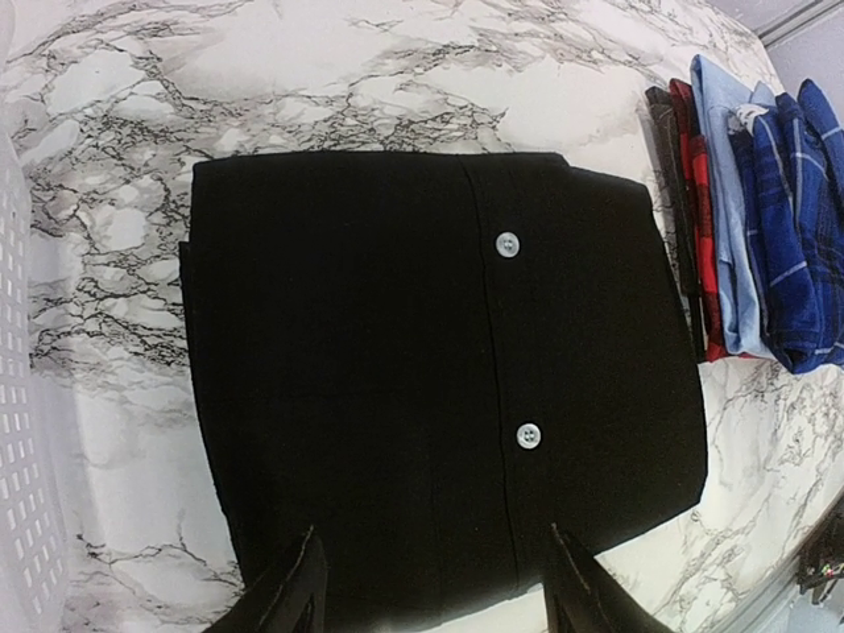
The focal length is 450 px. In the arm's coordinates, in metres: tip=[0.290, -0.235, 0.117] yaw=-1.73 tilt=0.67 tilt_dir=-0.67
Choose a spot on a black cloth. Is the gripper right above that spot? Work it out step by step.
Black cloth: pixel (376, 355)
Going straight down, the gripper lands at: (363, 489)
Error right in the picture ≈ 0.006 m
Error up in the picture ≈ 0.053 m
Picture right, in the arm's axes = (cos(yaw), sin(yaw)) = (cos(-1.73), sin(-1.73)) = (-0.159, -0.987)
Picture up, in the arm's axes = (-sin(yaw), cos(yaw)) = (0.987, -0.159)
Move = error right · picture right + error up · picture up = 0.006 · (-0.159, -0.987) + 0.053 · (0.987, -0.159) = (0.051, -0.014) m
Goal = tip + move = (0.290, -0.235) + (0.051, -0.014) = (0.341, -0.249) m
Distance to move = √(0.051² + (-0.014)²) = 0.053 m
Lined up (within 0.02 m)? 0.053 ≥ 0.02, so no
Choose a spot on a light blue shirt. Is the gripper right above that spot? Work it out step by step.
Light blue shirt: pixel (719, 92)
Going straight down, the gripper lands at: (363, 489)
Error right in the picture ≈ 0.255 m
Error up in the picture ≈ 0.248 m
Picture right, in the arm's axes = (cos(yaw), sin(yaw)) = (cos(-1.73), sin(-1.73)) = (-0.159, -0.987)
Picture up, in the arm's axes = (-sin(yaw), cos(yaw)) = (0.987, -0.159)
Move = error right · picture right + error up · picture up = 0.255 · (-0.159, -0.987) + 0.248 · (0.987, -0.159) = (0.204, -0.291) m
Goal = tip + move = (0.290, -0.235) + (0.204, -0.291) = (0.494, -0.526) m
Distance to move = √(0.204² + (-0.291)²) = 0.355 m
Lined up (within 0.02 m)? 0.355 ≥ 0.02, so no
